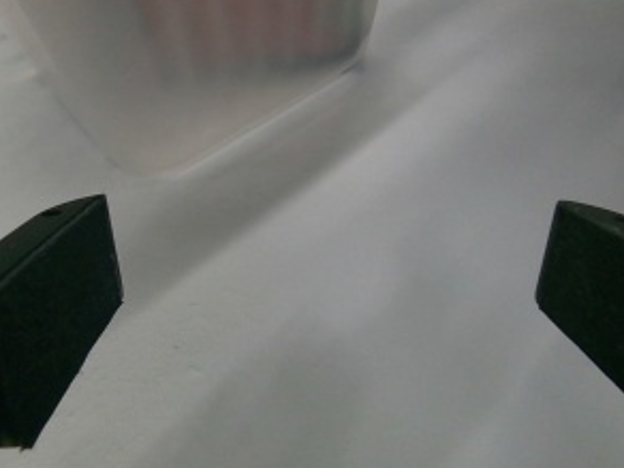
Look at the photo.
| closer: the tub at (197, 78) or the spot at (251, 411) | the spot at (251, 411) |
| the spot at (402, 464)-the spot at (238, 201) closer to camera | the spot at (402, 464) |
| the spot at (180, 449) depth | 12.7 centimetres |
| camera range to the spot at (432, 310) | 15.1 centimetres |
| the spot at (541, 142) distance from viewpoint | 19.3 centimetres |
| Euclidean distance the spot at (238, 201) to the tub at (197, 78) | 4.7 centimetres |
